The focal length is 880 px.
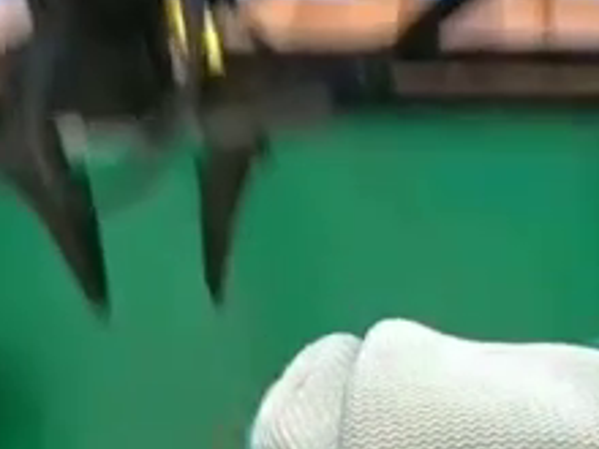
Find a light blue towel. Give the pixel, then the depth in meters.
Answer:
(513, 428), 0.087 meters

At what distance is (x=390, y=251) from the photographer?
618 mm

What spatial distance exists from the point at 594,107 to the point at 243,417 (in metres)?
0.37

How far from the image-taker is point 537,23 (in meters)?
0.76

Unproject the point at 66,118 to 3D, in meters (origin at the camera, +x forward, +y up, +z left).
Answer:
(0.390, 0.041, 0.090)

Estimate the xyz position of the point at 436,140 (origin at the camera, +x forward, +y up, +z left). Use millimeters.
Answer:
(686, 65, -108)

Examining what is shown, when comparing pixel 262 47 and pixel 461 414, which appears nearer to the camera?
pixel 461 414

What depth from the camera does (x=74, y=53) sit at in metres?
0.37

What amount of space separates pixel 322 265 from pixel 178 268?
99mm

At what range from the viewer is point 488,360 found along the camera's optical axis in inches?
3.73

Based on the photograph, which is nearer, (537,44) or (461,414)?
(461,414)

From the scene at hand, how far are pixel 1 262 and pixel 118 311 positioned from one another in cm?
10.1

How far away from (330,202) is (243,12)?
227 mm

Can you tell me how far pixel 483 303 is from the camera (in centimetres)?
57.5

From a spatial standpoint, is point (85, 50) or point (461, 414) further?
point (85, 50)

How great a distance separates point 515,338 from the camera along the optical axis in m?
0.55

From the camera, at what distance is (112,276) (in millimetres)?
639

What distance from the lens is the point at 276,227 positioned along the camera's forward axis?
64.9cm
